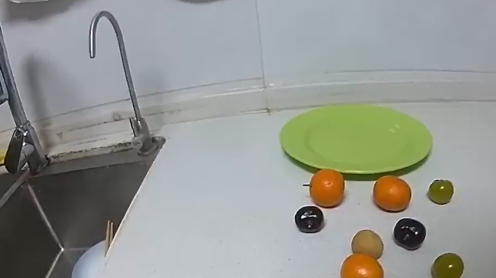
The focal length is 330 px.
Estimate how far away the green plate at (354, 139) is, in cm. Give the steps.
Physical size ≈ 21.6 cm
Edges: (280, 139), (432, 139)
Size in pixels = 432 - 280 = 152 px
Depth = focal length * physical size / size in pixels = 330 * 21.6 / 152 = 46.9 cm
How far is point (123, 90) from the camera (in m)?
0.58
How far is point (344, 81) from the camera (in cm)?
59.7
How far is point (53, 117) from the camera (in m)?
0.59
